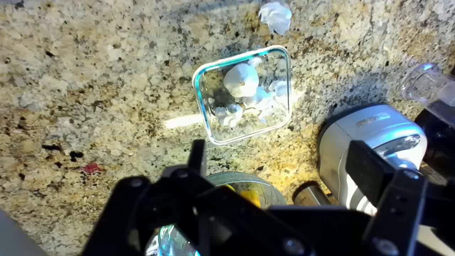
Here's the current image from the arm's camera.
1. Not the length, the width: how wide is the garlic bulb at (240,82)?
~59 millimetres.
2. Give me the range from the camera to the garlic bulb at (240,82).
~442 millimetres.
